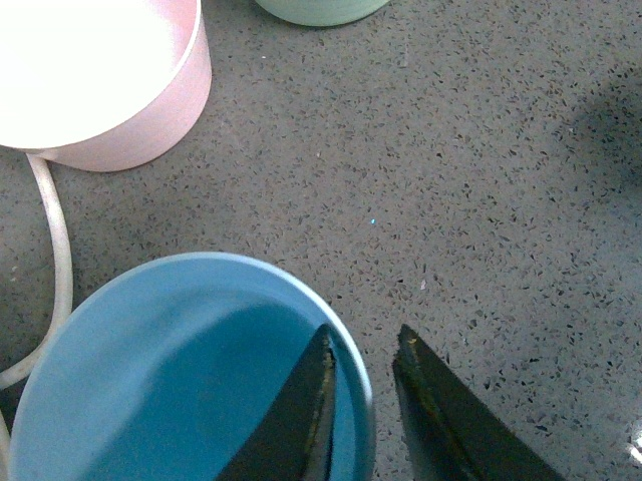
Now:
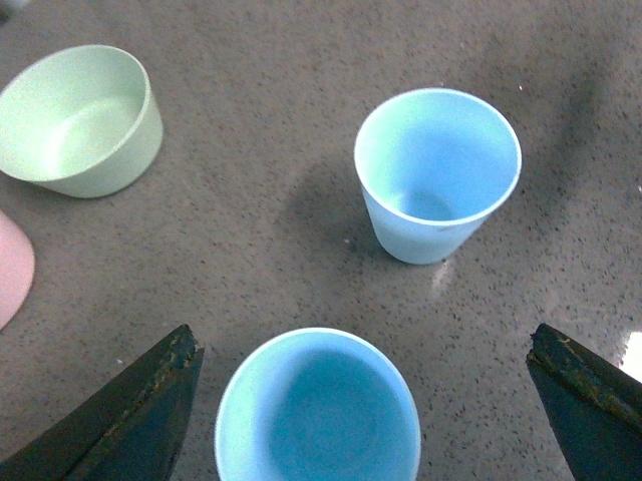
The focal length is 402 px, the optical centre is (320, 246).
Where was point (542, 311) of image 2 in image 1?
out of view
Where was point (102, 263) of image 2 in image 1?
[289, 115]
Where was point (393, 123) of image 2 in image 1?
out of view
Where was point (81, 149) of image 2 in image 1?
out of view
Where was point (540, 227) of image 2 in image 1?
out of view
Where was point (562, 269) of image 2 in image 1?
out of view
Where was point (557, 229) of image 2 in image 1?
out of view
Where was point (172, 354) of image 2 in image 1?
on the gripper
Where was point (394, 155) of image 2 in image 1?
out of view
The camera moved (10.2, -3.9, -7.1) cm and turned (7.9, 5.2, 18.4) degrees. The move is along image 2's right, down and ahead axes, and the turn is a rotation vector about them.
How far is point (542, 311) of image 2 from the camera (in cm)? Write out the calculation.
In image 1: out of view, so can't triangulate
Depth by eye ≈ 23.3 cm
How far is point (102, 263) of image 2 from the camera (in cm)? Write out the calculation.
In image 1: (289, 115)
Lens distortion: small
Without the rotation = (289, 115) rotated by (-7.9, -5.2, -18.4) degrees = (224, 193)
Shift in x = 224 - 102 = 122 px
Pixels from centre = 224 - 320 = -96 px
Depth = (focal length · move right - pixels from centre · move ahead) / shift = (402 · 10.2 - (-96) · (-7.1)) / 122 = (4100.4 - 681.6) / 122 = 3418.8 / 122 = 28.0 cm
